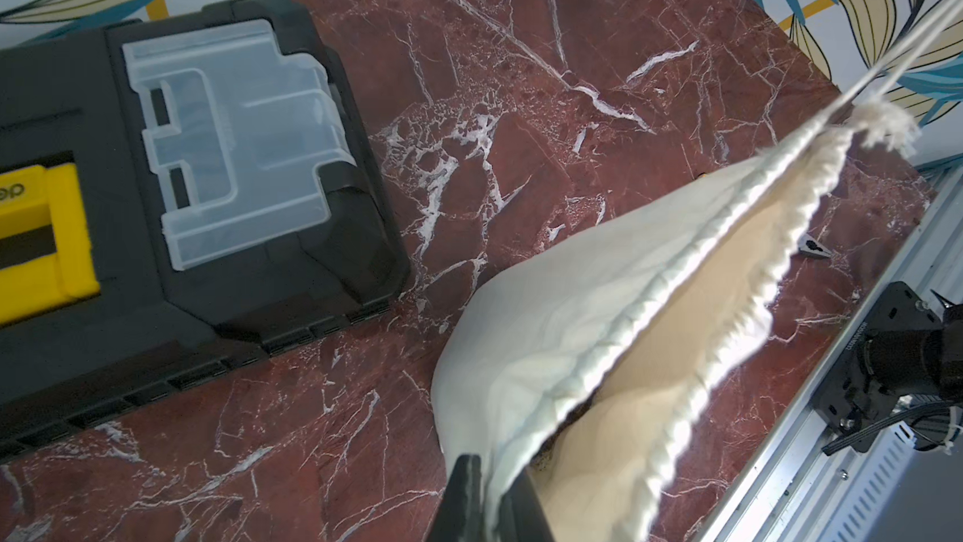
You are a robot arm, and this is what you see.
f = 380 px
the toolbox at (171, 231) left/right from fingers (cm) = left: 16
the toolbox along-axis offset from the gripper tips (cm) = 12
